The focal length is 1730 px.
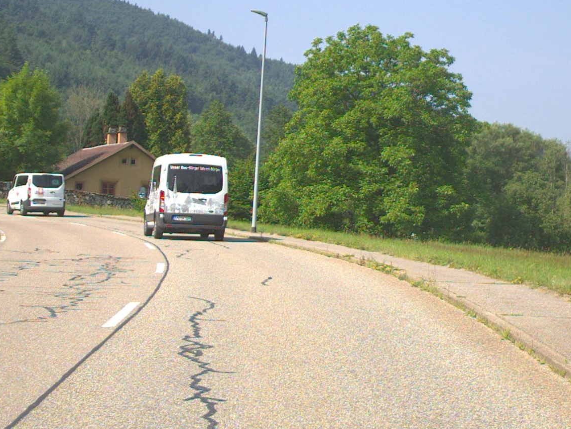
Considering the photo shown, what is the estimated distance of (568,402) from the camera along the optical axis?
1167 centimetres

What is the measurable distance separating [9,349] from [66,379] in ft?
8.06

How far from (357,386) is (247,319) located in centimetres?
613

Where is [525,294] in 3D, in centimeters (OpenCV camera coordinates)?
(305, 101, 2195)

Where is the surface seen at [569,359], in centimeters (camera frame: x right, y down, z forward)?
(226, 114, 1378)

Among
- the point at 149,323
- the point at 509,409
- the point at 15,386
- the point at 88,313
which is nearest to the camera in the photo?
the point at 509,409

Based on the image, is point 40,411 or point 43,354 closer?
point 40,411

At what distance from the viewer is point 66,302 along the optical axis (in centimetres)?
2085

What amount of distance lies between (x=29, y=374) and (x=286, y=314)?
6575 millimetres

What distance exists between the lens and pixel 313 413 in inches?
435

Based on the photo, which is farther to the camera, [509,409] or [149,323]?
[149,323]

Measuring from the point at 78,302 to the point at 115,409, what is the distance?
9.85 metres

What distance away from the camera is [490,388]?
1248 centimetres

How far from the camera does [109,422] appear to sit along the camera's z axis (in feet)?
34.9

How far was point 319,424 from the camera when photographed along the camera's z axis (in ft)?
34.9

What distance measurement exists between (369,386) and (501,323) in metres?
5.43

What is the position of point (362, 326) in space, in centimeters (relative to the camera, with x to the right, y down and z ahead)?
(78, 114, 1773)

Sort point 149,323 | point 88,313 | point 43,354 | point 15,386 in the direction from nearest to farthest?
point 15,386, point 43,354, point 149,323, point 88,313

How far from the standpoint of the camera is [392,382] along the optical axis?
12.8 m

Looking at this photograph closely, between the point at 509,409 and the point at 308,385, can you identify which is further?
the point at 308,385

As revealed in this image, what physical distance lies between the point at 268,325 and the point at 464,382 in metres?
5.22

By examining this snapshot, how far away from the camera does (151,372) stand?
1331cm

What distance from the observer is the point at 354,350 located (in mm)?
15277
